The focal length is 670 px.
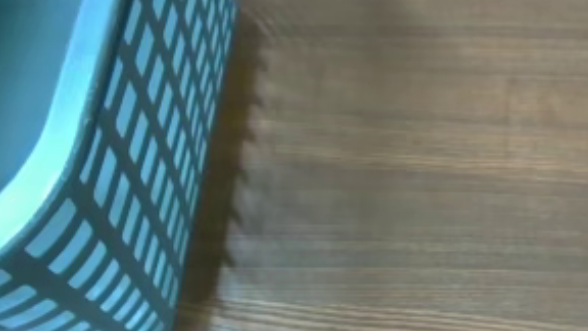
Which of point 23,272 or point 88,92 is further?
point 23,272

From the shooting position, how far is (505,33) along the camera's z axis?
59.4 cm

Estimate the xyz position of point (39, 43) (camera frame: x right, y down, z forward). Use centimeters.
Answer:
(-21.5, -10.3, 62.5)

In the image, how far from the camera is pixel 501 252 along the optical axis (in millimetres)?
487

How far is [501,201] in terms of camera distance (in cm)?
50.9

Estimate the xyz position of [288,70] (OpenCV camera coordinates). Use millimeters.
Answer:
(-2, -83, 599)

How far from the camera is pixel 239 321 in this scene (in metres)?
0.487

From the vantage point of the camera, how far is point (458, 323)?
1.521ft

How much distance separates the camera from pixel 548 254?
0.482 metres

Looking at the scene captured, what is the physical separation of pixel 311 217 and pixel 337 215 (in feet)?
0.068

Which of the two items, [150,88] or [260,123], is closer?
[150,88]

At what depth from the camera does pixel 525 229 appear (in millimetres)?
494

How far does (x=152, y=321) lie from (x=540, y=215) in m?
0.295

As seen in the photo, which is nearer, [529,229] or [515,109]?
[529,229]

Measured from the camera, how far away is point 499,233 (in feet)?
1.624

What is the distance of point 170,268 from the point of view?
43.3cm

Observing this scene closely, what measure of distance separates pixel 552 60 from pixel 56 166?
473 mm

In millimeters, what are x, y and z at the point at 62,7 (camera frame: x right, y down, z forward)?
(-202, -140, 645)

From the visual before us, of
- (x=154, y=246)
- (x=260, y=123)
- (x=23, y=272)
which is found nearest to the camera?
(x=23, y=272)

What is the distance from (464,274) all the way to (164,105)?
24.9 centimetres

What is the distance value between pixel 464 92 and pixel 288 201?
0.180 m

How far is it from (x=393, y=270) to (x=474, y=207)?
0.084 meters

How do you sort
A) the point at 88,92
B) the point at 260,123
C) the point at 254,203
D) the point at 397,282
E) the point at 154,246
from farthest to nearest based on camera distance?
the point at 260,123, the point at 254,203, the point at 397,282, the point at 154,246, the point at 88,92
